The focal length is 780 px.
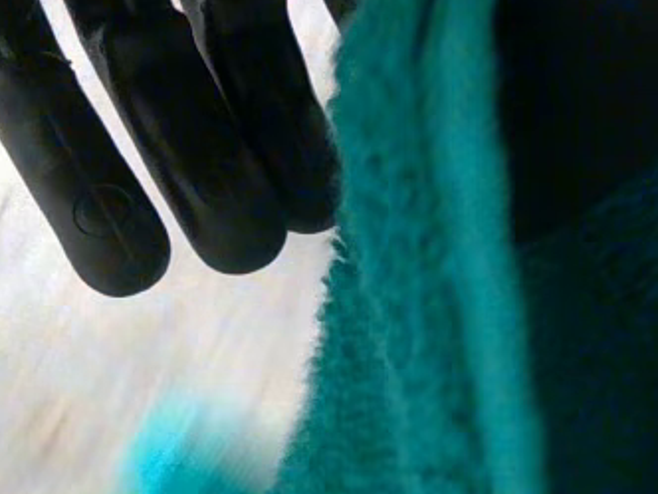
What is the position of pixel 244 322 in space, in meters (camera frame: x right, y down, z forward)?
(-0.061, 0.055, 0.560)

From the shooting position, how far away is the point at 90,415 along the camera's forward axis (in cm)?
51.7

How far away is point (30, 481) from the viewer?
0.497 m

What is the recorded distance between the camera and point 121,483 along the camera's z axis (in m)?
0.508

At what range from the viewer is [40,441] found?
50.6cm

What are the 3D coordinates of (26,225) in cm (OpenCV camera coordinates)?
(-21.3, -1.5, 54.8)

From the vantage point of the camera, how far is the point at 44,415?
511 mm

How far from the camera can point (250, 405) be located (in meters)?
0.542

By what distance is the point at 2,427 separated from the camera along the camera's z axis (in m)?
0.504

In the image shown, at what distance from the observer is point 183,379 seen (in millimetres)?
538

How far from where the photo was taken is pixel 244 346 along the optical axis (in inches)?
21.82

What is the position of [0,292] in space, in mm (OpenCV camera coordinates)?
(-225, 31, 530)
